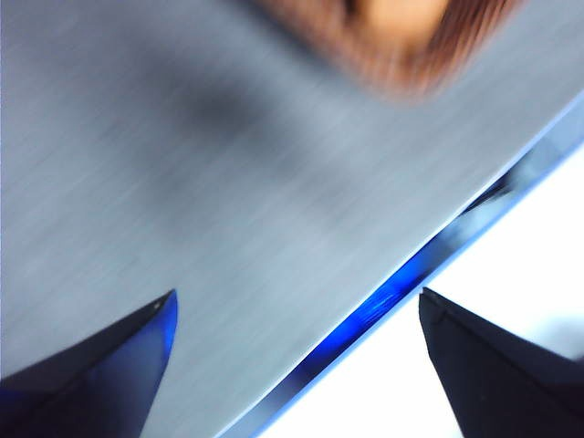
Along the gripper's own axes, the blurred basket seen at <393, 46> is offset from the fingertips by 7.1cm to the right, 8.4cm up and 22.1cm forward.
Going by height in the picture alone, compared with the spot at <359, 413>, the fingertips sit higher.
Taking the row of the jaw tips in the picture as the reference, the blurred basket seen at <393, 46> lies above it.
